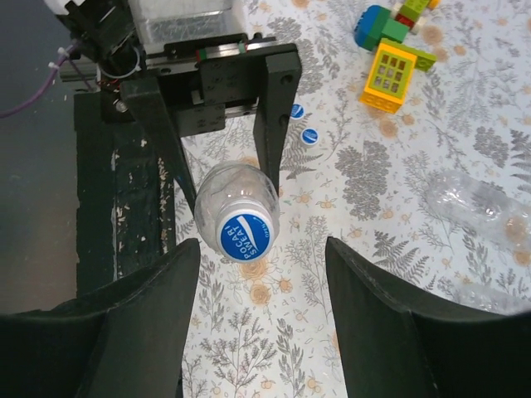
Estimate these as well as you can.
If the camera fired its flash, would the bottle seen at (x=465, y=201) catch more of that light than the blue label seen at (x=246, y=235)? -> no
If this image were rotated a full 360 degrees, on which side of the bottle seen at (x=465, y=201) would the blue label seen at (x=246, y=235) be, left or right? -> left
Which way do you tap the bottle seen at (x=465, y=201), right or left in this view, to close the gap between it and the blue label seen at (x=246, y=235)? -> left
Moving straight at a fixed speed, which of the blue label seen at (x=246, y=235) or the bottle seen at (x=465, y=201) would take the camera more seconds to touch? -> the bottle
